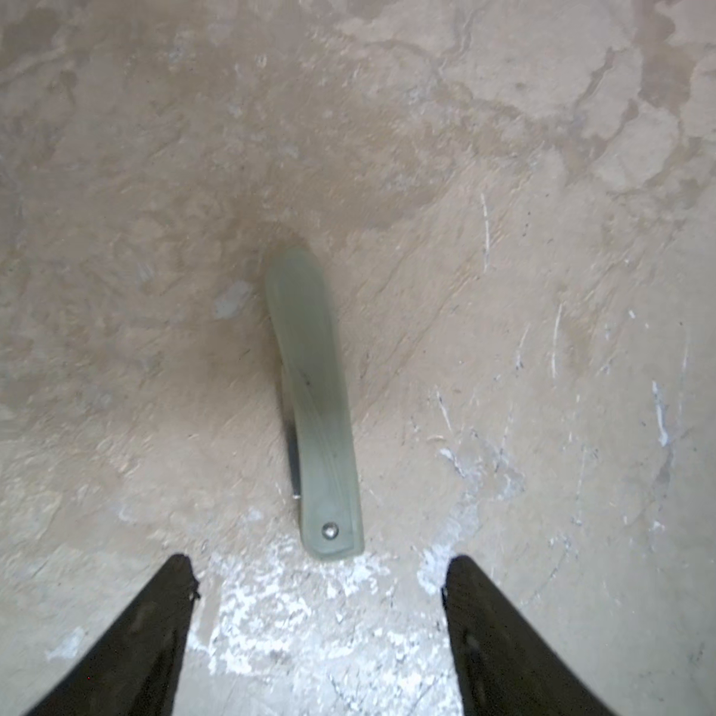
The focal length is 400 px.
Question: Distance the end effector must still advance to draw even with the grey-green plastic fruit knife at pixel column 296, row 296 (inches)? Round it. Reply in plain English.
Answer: Still 3 inches.

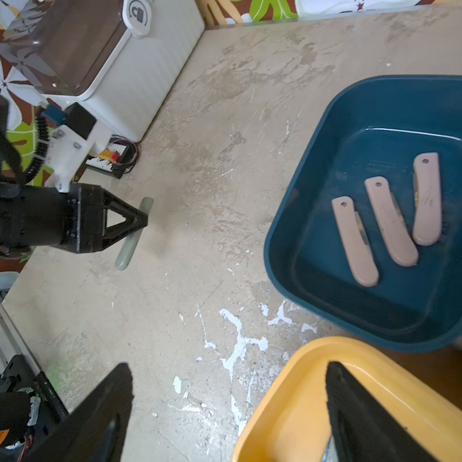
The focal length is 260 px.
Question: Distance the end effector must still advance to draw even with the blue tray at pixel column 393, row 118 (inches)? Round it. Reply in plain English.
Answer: Still 10 inches.

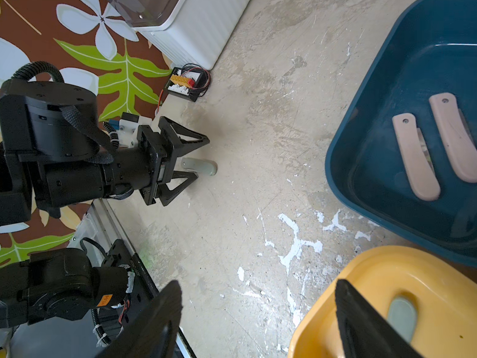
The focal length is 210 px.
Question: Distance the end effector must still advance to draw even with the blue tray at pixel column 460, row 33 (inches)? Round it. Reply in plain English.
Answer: Still 9 inches.

